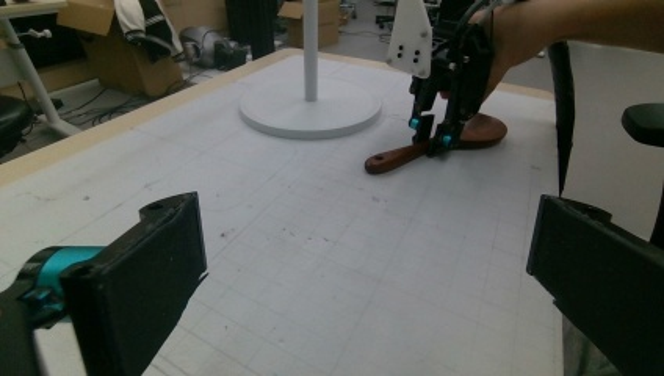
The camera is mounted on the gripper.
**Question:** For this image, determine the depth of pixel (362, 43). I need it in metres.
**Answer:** 3.301 m

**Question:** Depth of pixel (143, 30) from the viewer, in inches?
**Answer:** 71.4 in

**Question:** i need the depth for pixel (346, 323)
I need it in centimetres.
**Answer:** 23.0 cm

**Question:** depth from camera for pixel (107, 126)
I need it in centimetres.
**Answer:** 45.7 cm

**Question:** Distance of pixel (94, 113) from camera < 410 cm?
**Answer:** yep

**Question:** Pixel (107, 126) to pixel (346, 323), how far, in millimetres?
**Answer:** 426 mm

